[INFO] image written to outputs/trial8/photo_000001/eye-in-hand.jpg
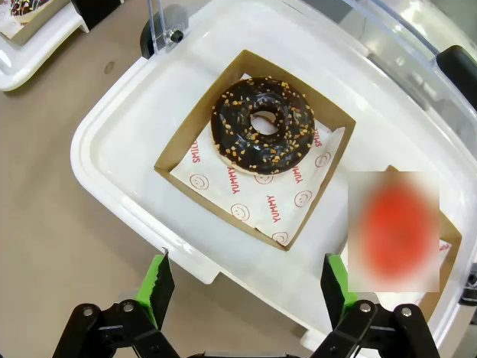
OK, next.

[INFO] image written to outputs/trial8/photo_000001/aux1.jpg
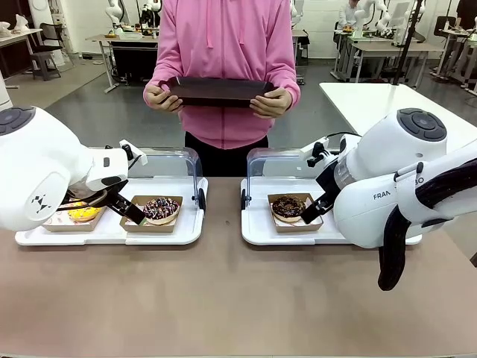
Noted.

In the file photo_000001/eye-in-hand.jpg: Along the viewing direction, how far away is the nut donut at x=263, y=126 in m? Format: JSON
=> {"value_m": 0.245}
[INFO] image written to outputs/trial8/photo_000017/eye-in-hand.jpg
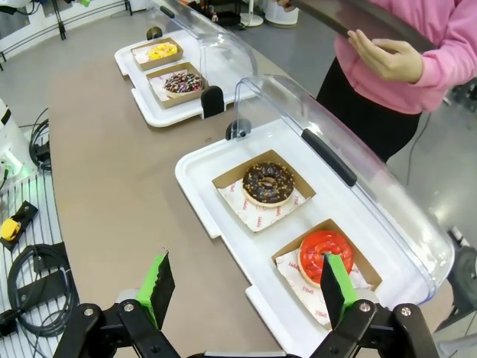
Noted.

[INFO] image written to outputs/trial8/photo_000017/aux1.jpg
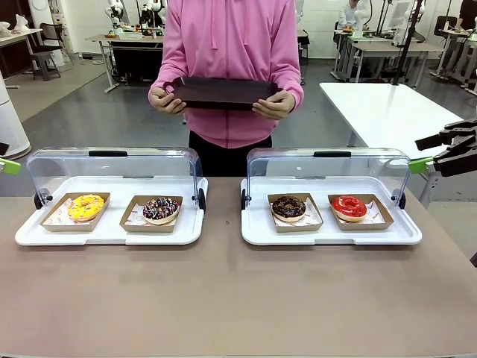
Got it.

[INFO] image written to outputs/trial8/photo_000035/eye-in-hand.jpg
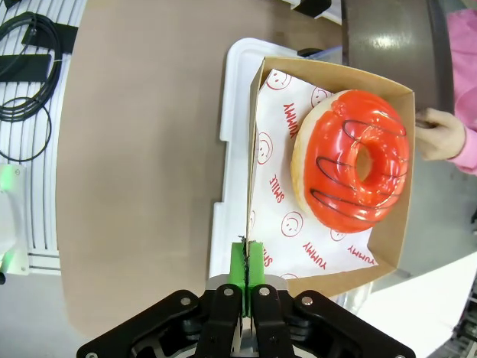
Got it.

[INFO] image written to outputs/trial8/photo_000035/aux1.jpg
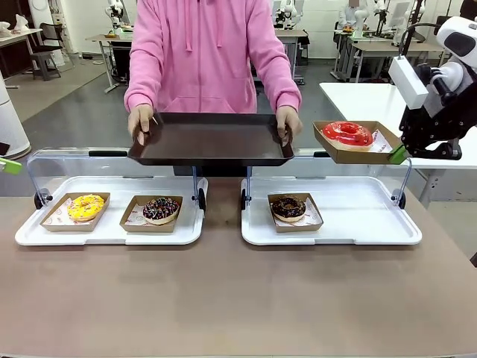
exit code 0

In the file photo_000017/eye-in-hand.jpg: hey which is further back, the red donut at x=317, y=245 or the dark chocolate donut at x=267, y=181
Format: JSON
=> {"value": "dark chocolate donut"}
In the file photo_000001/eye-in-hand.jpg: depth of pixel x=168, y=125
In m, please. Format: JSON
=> {"value_m": 0.247}
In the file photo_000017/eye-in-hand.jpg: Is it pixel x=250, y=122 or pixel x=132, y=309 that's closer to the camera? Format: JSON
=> {"value": "pixel x=132, y=309"}
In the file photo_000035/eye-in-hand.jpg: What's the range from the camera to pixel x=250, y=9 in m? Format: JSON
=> {"value_m": 0.445}
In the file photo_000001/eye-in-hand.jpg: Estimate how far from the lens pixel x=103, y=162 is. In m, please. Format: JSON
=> {"value_m": 0.230}
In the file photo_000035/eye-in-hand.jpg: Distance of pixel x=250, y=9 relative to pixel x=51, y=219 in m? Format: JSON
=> {"value_m": 0.568}
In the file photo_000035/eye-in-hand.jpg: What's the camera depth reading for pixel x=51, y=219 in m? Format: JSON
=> {"value_m": 0.477}
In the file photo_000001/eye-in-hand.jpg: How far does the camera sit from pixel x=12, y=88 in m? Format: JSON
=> {"value_m": 0.222}
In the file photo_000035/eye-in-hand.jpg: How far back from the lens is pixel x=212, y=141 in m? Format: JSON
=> {"value_m": 0.448}
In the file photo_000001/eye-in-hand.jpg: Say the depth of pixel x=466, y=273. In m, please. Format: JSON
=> {"value_m": 0.245}
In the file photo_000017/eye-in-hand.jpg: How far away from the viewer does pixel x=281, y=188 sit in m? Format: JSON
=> {"value_m": 0.489}
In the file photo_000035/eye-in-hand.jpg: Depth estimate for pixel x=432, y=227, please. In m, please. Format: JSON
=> {"value_m": 2.392}
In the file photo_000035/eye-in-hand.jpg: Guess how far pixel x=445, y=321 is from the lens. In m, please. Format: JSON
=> {"value_m": 1.018}
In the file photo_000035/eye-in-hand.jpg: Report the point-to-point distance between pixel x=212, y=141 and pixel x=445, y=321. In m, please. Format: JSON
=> {"value_m": 1.497}
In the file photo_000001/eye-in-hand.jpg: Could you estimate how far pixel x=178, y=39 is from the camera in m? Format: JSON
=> {"value_m": 0.229}
